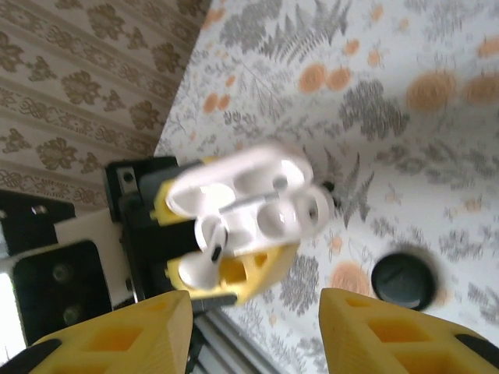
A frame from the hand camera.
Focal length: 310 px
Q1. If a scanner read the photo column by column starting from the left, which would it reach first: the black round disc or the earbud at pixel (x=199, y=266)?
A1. the earbud

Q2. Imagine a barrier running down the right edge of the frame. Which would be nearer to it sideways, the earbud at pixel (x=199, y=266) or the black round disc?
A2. the black round disc

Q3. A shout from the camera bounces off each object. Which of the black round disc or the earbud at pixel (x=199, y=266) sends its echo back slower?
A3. the black round disc

